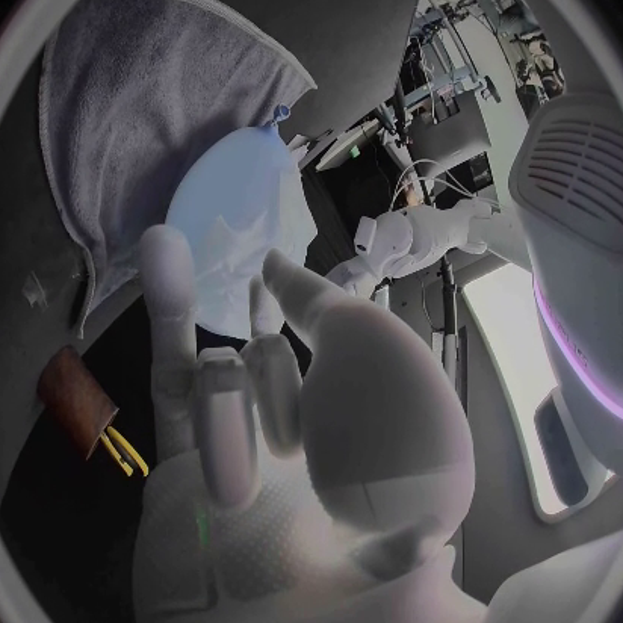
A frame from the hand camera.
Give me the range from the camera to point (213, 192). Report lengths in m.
0.166 m from the camera.

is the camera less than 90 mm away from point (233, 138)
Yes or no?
No.

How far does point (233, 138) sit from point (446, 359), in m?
0.736 m

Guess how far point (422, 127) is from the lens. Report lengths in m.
The depth is 1.033 m.

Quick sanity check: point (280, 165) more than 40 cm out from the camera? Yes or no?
No.

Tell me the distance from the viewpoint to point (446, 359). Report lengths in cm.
Approximately 59.7 cm.

